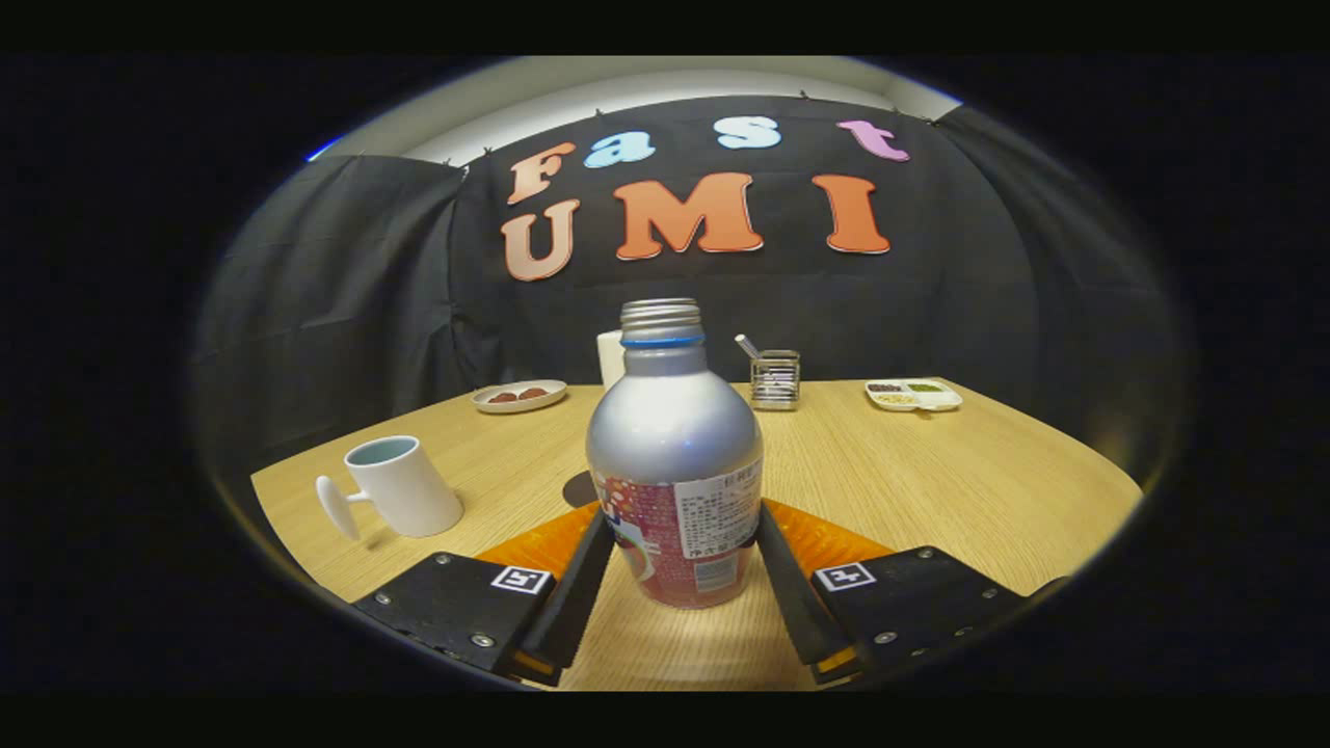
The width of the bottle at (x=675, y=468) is 2.1 inches.
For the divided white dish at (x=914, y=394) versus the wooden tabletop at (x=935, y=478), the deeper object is the divided white dish.
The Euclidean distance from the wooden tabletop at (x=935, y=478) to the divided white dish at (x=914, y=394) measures 9.3 inches.
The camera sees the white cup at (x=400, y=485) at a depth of 6.1 inches.
